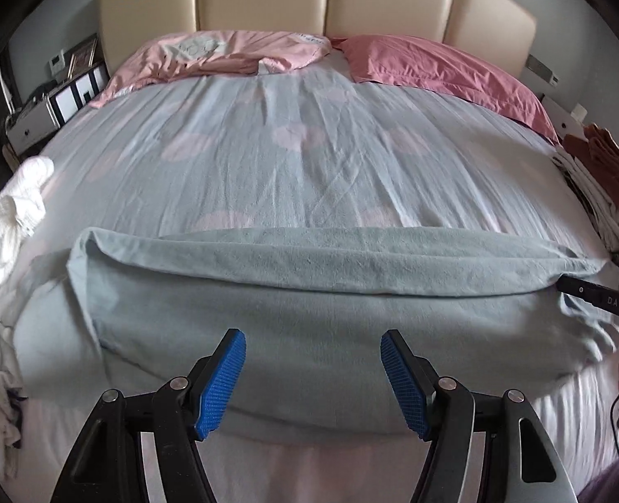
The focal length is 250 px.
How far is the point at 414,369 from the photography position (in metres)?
0.076

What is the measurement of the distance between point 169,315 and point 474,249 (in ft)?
0.833

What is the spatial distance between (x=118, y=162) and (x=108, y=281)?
193 millimetres

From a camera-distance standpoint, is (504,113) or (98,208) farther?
(504,113)

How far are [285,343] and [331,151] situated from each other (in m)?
0.202

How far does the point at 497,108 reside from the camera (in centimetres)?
46.0

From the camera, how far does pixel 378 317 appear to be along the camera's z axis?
0.162m

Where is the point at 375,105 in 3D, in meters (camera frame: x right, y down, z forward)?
(0.102, -0.233, 0.351)

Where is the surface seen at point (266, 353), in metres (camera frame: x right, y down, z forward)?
(-0.026, 0.061, 0.144)

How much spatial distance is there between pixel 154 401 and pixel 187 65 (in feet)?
2.121

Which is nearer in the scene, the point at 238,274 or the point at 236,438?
the point at 236,438

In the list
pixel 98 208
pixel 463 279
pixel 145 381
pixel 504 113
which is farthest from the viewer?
pixel 504 113

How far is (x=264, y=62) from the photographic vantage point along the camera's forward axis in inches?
15.75

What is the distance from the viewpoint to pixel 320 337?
0.152 metres

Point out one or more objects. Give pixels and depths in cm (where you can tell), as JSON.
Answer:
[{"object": "nightstand", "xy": [45, 107]}, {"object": "bed sheet", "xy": [292, 152], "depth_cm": 25.8}, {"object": "pale grey-green garment", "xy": [313, 317], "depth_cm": 15.9}]

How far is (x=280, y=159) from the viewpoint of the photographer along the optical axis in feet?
0.818

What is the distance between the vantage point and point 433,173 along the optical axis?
0.257 metres

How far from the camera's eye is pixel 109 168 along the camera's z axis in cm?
25.1
